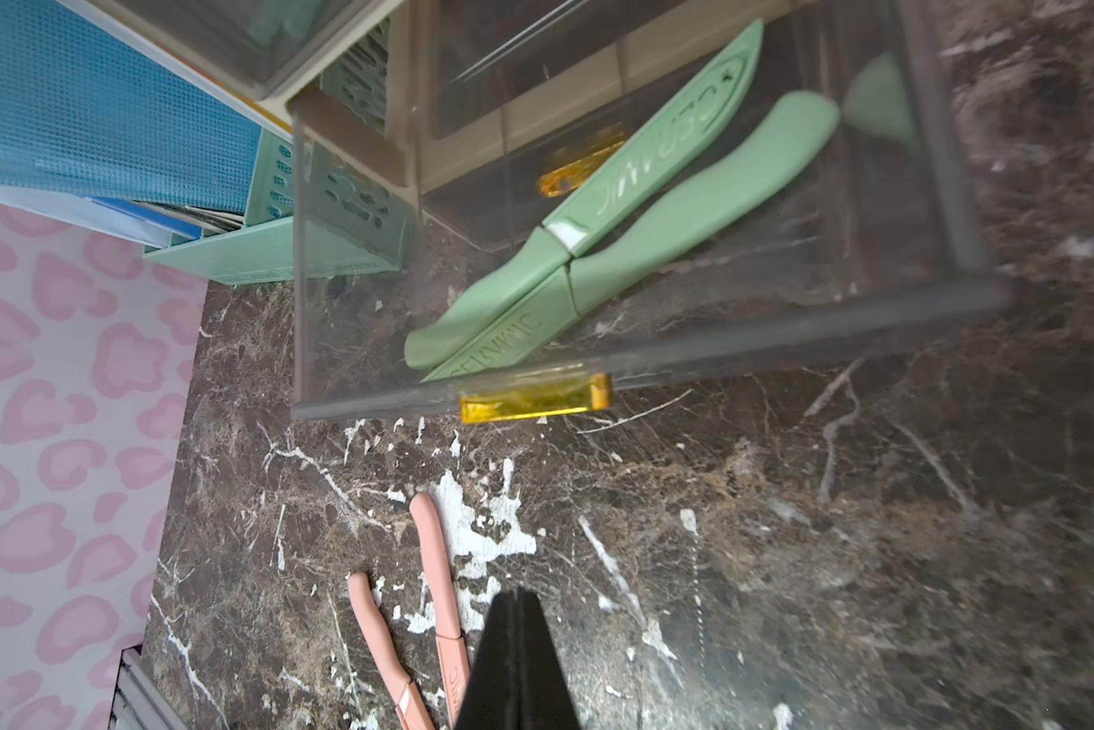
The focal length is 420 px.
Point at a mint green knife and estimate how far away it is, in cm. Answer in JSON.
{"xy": [690, 120], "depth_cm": 14.0}
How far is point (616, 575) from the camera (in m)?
0.225
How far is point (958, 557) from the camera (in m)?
0.158
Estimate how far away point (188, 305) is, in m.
0.604
